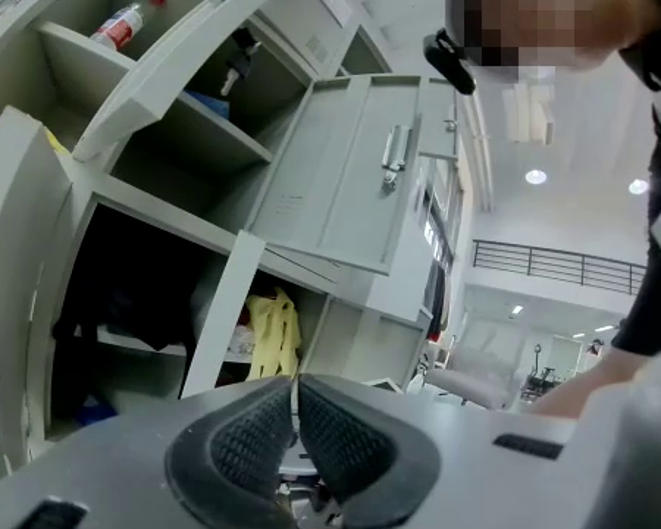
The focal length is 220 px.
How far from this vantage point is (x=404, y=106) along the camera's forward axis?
0.367 m

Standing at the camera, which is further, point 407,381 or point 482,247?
point 482,247

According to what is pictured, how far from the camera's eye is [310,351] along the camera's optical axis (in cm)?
56.1

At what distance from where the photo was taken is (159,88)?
78 millimetres

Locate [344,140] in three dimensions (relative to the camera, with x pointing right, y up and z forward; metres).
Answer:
(0.030, 0.227, 0.379)

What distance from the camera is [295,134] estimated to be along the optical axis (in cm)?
42.4

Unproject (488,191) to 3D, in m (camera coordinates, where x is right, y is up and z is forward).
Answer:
(4.123, 1.876, 5.128)

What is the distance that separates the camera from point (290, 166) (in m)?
0.400

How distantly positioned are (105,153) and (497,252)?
679.9cm

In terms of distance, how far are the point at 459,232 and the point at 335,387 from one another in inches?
238.71

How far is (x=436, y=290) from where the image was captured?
2.117 m

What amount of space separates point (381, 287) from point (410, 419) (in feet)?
2.054

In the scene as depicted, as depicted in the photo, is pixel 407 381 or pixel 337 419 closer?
pixel 337 419

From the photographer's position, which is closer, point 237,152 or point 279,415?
point 279,415

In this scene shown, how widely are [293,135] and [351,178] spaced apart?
0.184m

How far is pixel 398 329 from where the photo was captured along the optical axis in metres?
0.514

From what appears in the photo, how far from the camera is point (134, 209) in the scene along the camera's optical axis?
226 mm
